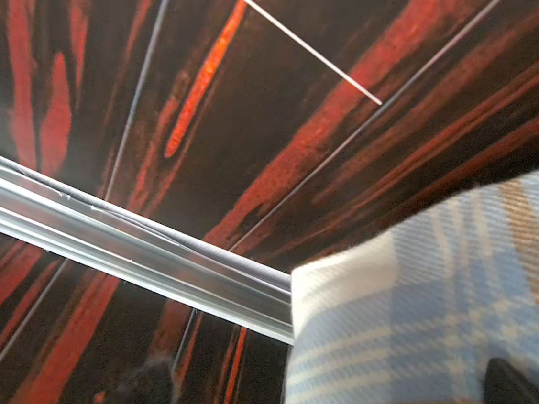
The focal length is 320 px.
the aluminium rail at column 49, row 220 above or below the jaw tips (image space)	above
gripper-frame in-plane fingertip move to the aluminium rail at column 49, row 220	left: 206 mm, down: 43 mm
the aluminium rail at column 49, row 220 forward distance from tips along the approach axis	149 mm
